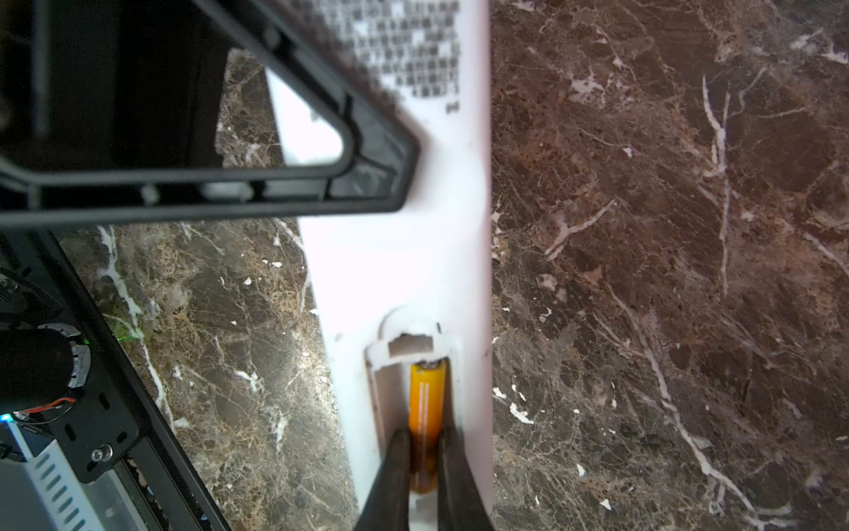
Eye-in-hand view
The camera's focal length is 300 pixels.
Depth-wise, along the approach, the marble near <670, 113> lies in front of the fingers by twenty-one centimetres.
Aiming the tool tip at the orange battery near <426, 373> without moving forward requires zero centimetres to the right and three centimetres up.
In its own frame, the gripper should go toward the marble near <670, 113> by twenty-one centimetres to the right and nine centimetres up.
